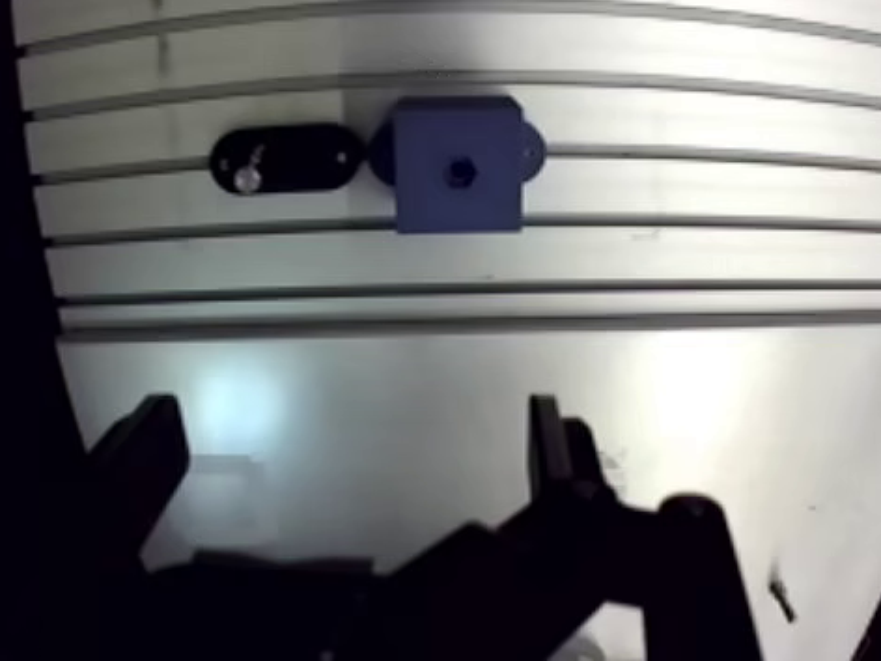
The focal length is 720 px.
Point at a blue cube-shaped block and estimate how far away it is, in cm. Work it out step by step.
Location: (458, 133)
Endpoints: (396, 166), (521, 163)
Size in pixels = √((521 - 396)² + (166 - 163)²) = 125 px
Actual size ≈ 7.3 cm
Distance = focal length × actual size / size in pixels = 720 × 7.3 / 125 = 42.0 cm
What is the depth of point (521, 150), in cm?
40.6
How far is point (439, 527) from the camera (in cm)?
59.4
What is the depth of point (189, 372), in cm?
51.6
